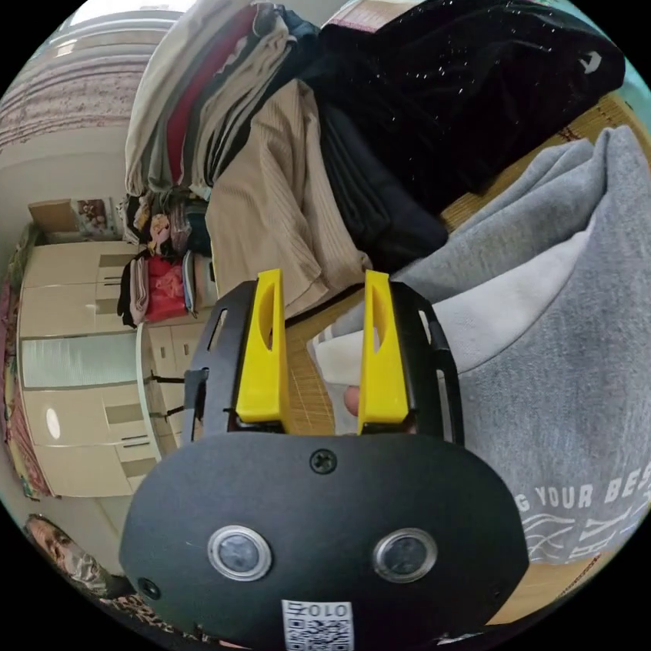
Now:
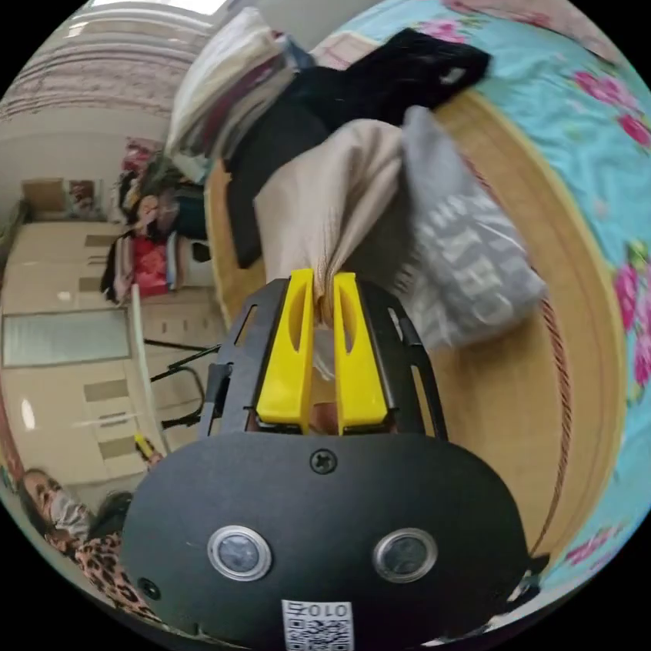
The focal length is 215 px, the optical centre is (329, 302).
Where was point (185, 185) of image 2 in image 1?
[195, 201]
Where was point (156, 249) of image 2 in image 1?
[172, 269]
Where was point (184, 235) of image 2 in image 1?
[199, 253]
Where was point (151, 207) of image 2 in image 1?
[162, 226]
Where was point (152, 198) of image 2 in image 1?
[162, 216]
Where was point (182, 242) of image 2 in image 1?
[198, 261]
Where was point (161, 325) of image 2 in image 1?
[183, 347]
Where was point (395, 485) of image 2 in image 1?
on the gripper
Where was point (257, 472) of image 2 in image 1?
on the gripper
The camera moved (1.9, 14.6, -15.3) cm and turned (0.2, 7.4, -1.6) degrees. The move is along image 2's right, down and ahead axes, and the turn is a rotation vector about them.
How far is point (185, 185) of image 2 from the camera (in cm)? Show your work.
Match in image 1: (195, 201)
Lens distortion: too large to triangulate
Estimated depth ≈ 127.5 cm
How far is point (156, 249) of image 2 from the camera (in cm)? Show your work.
Match in image 1: (172, 269)
Lens distortion: too large to triangulate
Estimated depth ≈ 135.3 cm
